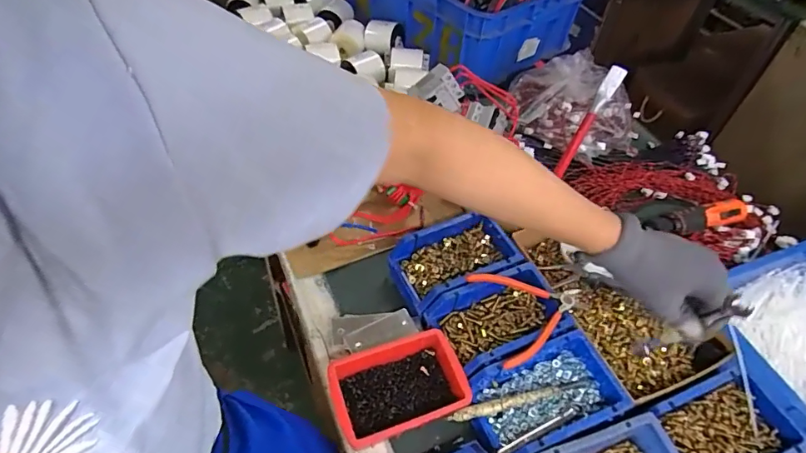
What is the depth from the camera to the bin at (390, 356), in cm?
54.6
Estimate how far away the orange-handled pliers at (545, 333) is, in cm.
57.3
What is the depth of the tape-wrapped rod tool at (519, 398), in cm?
53.5
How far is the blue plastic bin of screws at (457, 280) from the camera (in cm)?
65.0
